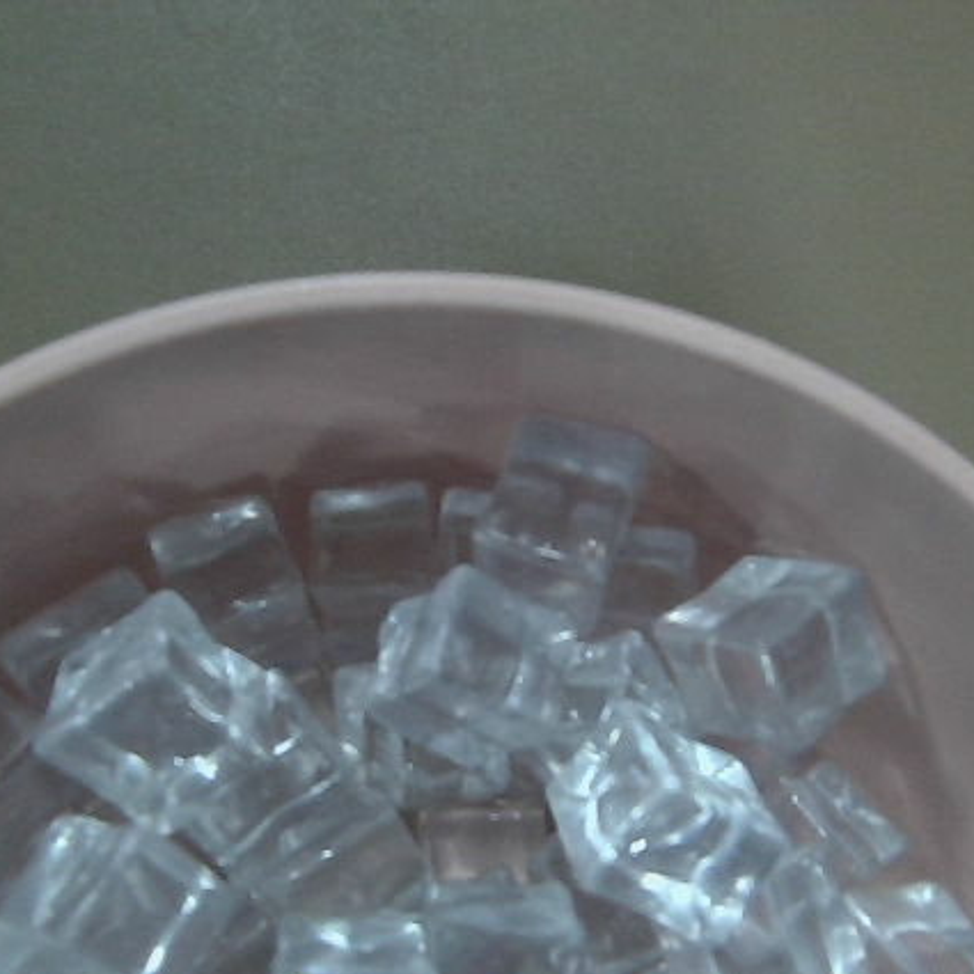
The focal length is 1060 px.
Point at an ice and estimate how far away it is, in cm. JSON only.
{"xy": [773, 652], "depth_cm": 15.7}
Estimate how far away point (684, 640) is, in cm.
16.3
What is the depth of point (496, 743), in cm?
16.6
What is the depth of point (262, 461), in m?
0.160
